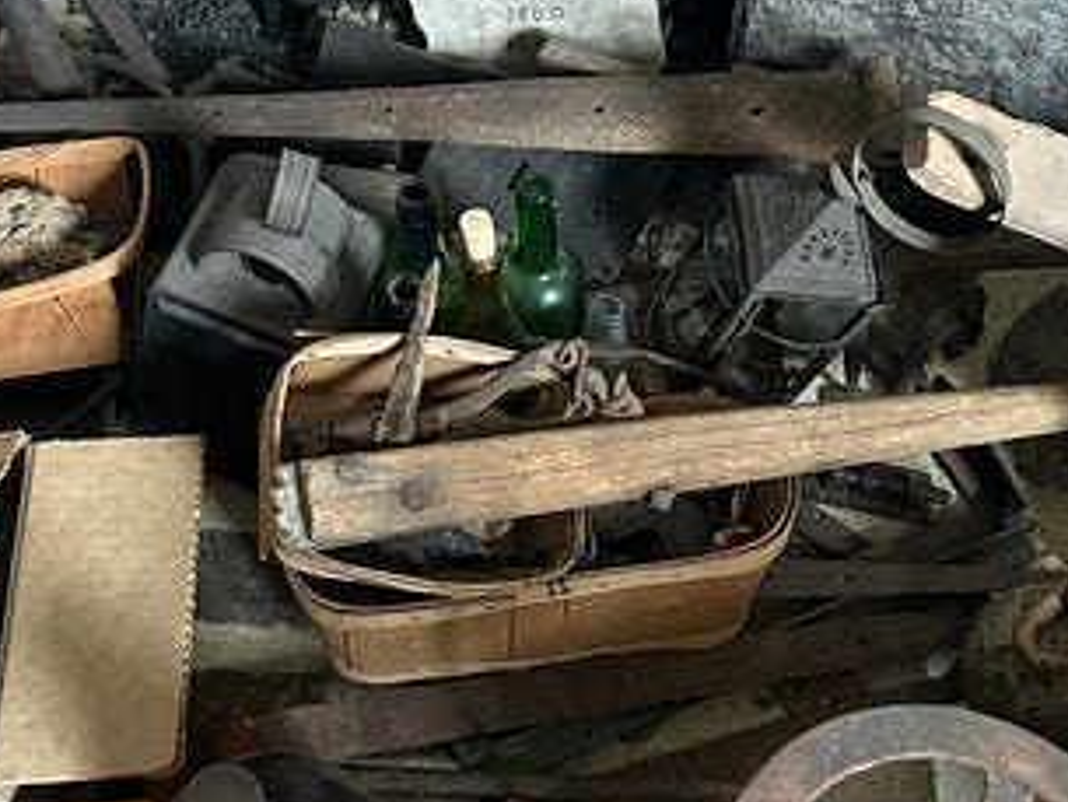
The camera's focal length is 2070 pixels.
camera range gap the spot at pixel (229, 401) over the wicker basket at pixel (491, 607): 0.25m
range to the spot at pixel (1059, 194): 1.67m
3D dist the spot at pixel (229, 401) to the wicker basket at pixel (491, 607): 0.36m
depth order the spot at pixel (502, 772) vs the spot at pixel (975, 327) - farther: the spot at pixel (975, 327)
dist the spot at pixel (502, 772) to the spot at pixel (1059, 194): 0.64m
